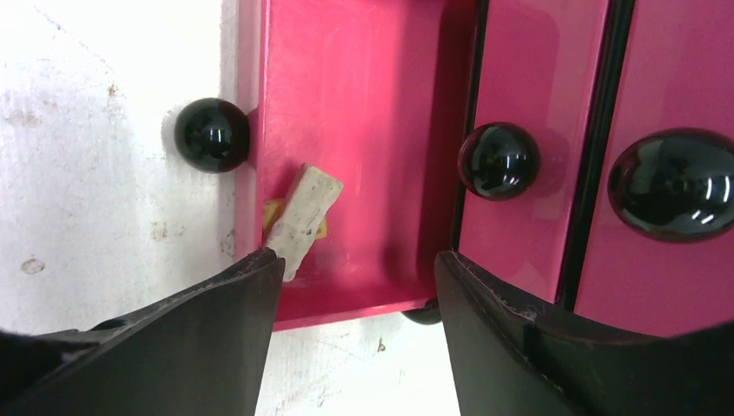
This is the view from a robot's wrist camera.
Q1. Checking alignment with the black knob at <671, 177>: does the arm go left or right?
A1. right

